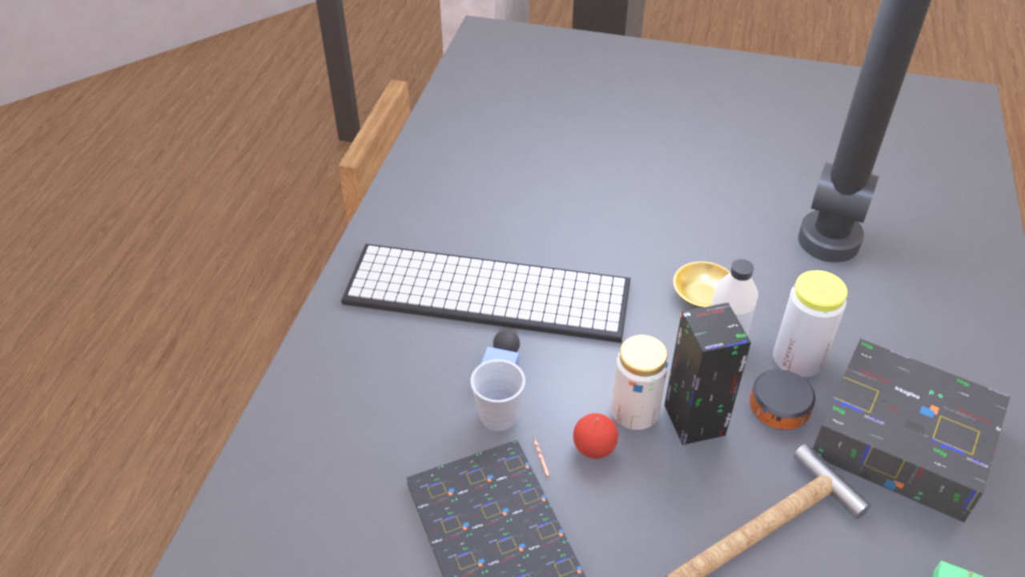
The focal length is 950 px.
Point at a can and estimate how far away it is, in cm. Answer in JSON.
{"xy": [781, 399], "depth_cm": 129.6}
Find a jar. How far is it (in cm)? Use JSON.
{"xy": [810, 323], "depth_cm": 128.3}
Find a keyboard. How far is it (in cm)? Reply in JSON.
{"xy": [490, 292], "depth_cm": 146.3}
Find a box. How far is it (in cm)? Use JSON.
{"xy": [913, 429], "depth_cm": 121.9}
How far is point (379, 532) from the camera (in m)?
1.193
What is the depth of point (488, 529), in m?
1.181
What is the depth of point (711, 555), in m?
1.143
